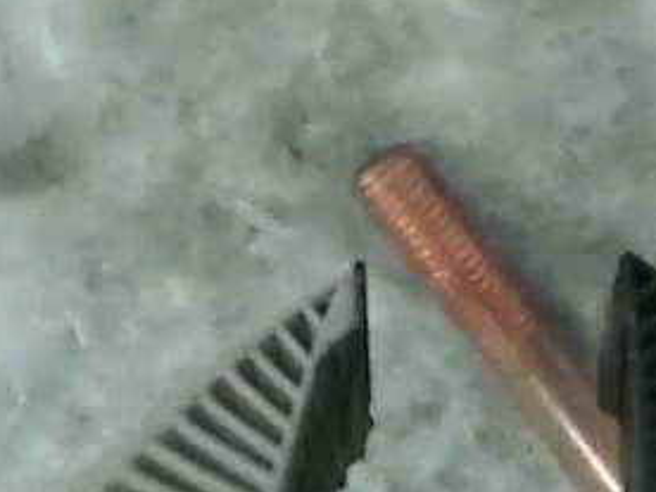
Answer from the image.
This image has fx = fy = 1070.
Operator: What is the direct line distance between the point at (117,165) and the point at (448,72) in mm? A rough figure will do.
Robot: 42
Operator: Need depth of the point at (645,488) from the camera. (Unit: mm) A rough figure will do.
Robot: 88
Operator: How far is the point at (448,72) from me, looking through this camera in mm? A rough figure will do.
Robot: 133
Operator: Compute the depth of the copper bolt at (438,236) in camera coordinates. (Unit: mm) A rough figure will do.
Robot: 133
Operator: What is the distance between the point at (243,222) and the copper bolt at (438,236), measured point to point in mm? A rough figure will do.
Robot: 24
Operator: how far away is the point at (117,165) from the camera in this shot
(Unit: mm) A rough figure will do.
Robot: 135
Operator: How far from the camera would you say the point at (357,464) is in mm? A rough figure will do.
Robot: 143
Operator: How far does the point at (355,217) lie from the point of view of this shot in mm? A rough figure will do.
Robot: 136
